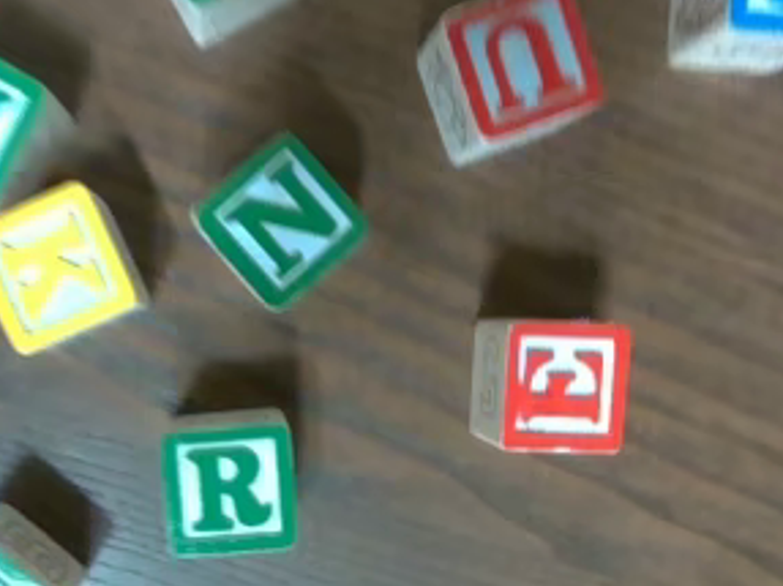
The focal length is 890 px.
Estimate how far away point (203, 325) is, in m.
0.231
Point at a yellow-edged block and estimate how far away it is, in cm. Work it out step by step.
Location: (50, 254)
Edges: (25, 205), (84, 331)
Apparent size = sqrt((84 - 25)**2 + (331 - 205)**2) = 139 px
Physical size ~ 3.1 cm
Distance from the camera = focal length * physical size / apparent size = 890 * 3.1 / 139 = 19.8 cm
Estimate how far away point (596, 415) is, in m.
0.206
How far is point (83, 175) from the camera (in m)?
0.226
